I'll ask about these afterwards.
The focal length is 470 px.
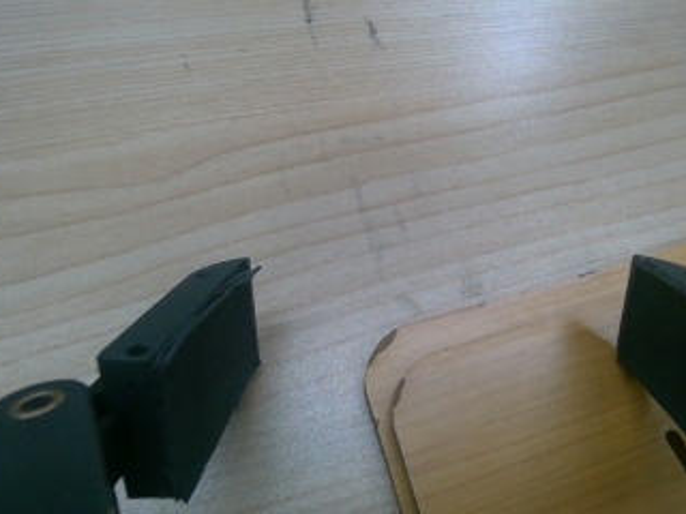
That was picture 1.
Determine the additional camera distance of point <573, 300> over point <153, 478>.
My estimate is 3.9 cm.
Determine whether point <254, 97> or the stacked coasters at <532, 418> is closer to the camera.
The stacked coasters at <532, 418>, I think.
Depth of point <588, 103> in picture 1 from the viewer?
Somewhere near 14.4 cm.
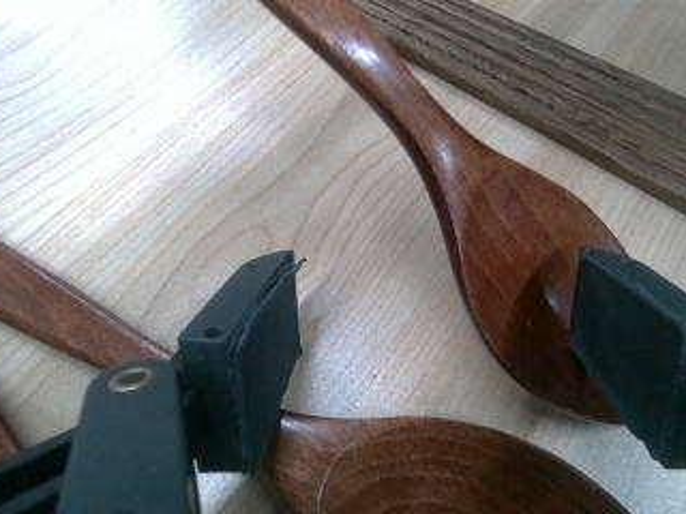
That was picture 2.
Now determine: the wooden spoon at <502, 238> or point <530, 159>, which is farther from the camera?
Point <530, 159> is deeper.
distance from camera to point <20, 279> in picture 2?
Roughly 11.4 cm from the viewpoint.
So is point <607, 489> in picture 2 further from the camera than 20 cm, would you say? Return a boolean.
False
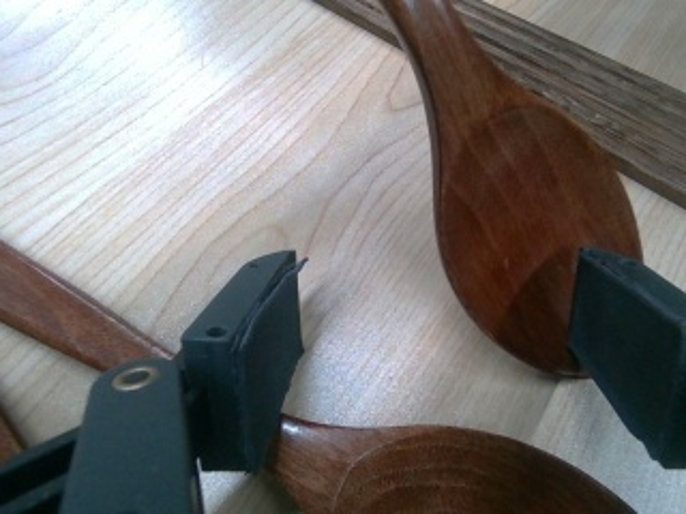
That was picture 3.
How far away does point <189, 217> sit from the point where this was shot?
Around 12.5 cm.
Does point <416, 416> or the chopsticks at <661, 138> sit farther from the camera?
the chopsticks at <661, 138>
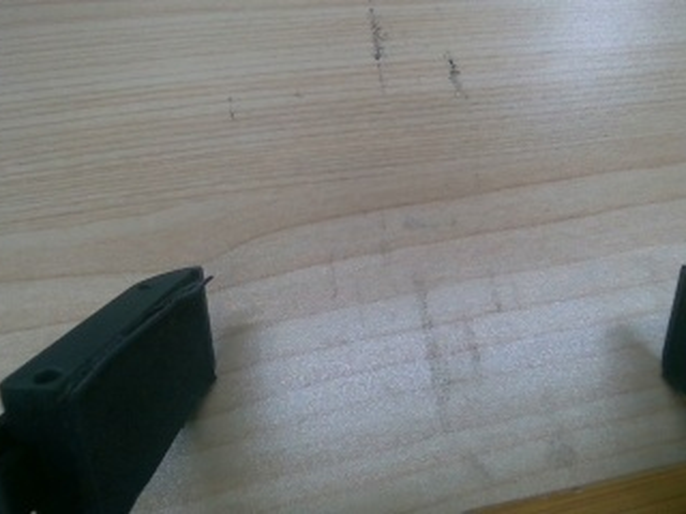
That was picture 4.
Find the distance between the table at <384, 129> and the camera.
Depth: 12.9 cm.
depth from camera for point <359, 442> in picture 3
8.0 cm, roughly.
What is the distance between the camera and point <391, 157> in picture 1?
About 13.5 cm from the camera.
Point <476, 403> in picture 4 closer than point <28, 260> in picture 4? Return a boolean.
True
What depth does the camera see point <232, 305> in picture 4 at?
It's about 11.2 cm away.
